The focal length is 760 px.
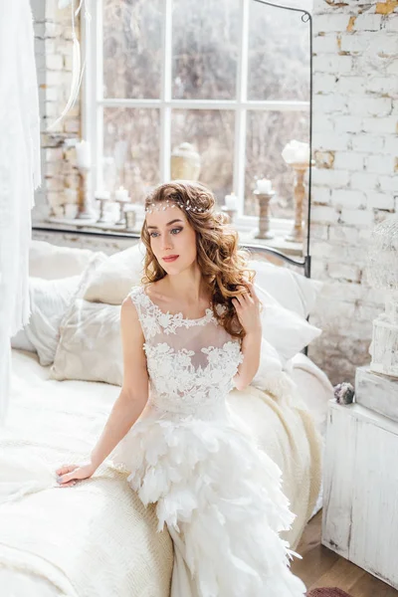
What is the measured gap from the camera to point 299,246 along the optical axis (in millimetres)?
3408

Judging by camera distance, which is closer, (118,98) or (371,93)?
(371,93)

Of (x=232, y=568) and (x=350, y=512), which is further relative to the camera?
(x=350, y=512)

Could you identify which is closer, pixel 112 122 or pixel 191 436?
pixel 191 436

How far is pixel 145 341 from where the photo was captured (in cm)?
208

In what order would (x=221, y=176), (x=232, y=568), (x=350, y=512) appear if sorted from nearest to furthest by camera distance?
(x=232, y=568)
(x=350, y=512)
(x=221, y=176)

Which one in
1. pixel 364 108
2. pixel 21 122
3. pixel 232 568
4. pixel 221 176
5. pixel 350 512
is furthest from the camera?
pixel 221 176

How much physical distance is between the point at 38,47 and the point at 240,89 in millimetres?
1120

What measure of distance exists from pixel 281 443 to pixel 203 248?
84 centimetres

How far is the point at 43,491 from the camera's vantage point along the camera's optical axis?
1.91 metres

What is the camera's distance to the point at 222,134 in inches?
150

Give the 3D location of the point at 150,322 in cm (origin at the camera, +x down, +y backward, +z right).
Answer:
(7, -207, -13)

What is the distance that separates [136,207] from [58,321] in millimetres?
1200

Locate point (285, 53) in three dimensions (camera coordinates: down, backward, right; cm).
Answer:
(-113, -352, 40)

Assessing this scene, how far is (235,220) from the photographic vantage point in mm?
3768

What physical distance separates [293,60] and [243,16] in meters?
0.34

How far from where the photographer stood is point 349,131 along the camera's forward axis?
306 centimetres

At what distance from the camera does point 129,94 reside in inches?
161

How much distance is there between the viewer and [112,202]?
168 inches

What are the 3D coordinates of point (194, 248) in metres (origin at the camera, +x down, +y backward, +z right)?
(-0.14, -2.06, -0.01)

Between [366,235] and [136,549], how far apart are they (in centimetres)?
176

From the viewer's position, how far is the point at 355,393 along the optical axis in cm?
259

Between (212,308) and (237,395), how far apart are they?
61cm
